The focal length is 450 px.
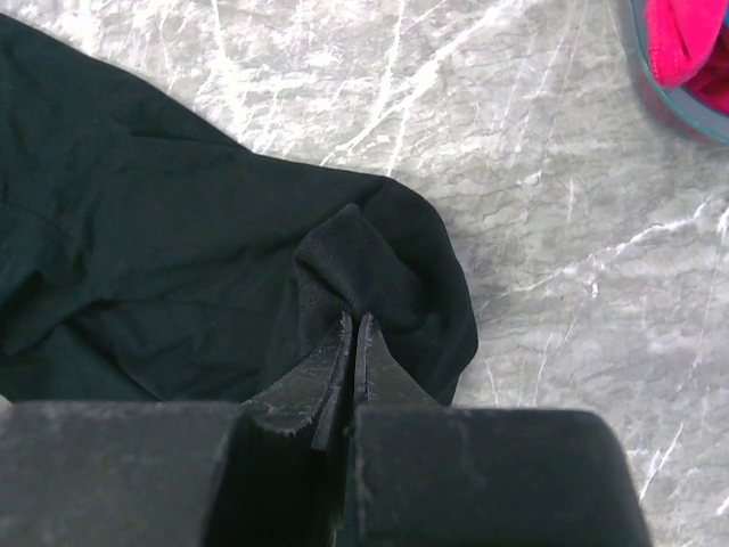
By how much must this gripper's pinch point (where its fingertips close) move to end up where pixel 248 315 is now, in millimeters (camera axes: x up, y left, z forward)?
(-13, 84, 171)

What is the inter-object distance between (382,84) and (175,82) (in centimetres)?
15.9

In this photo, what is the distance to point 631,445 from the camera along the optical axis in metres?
0.284

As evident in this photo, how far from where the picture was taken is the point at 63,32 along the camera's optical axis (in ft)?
1.161

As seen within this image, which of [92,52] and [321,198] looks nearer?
[321,198]

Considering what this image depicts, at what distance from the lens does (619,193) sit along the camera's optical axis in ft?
0.959

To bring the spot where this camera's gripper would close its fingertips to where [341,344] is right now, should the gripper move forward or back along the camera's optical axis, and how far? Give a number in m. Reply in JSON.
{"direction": "back", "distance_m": 0.035}

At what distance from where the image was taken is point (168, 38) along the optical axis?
0.341 metres

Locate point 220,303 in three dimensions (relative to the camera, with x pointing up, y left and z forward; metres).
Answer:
(-0.023, 0.111, 0.323)

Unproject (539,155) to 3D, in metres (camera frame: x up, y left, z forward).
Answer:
(0.078, -0.111, 0.300)

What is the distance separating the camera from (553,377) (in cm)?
29.3

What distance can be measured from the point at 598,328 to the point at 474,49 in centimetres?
20.7

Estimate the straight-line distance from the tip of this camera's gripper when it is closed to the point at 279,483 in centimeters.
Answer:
10.1

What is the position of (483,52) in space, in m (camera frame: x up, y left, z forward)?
(0.151, -0.076, 0.308)

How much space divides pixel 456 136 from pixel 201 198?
0.621 ft

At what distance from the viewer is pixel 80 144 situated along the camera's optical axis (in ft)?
1.127

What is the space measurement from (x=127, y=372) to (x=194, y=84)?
0.724 ft

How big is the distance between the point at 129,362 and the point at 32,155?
0.600 feet

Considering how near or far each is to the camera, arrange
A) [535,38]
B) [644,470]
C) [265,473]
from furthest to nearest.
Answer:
[535,38] → [644,470] → [265,473]

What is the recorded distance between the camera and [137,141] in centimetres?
33.7

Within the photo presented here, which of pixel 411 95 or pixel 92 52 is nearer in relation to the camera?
pixel 411 95

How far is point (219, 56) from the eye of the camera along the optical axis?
33.4 centimetres

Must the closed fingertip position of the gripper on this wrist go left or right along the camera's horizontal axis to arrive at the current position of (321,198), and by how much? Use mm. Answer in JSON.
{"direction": "left", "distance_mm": 31}

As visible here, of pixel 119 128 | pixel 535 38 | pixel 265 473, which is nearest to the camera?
pixel 265 473

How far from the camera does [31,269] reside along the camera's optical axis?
1.079 ft

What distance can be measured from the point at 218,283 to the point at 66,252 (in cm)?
12.3

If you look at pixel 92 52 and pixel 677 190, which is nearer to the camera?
pixel 677 190
